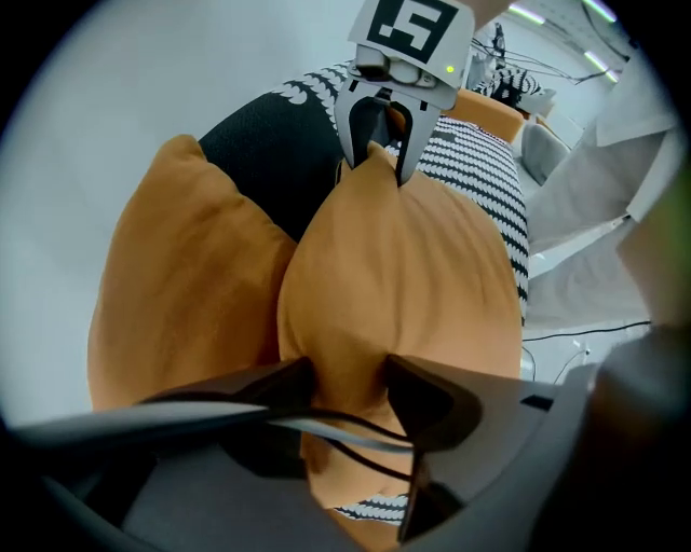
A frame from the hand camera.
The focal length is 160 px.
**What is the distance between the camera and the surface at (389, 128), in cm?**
Its depth is about 45.0 centimeters.

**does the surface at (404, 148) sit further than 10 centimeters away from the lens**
yes

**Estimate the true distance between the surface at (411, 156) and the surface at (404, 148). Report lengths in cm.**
roughly 1.3 centimeters

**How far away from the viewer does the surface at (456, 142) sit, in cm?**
Looks like 42.3 centimeters.

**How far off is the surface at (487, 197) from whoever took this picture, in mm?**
Around 337 millimeters.

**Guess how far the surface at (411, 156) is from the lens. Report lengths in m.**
Its depth is about 0.153 meters.

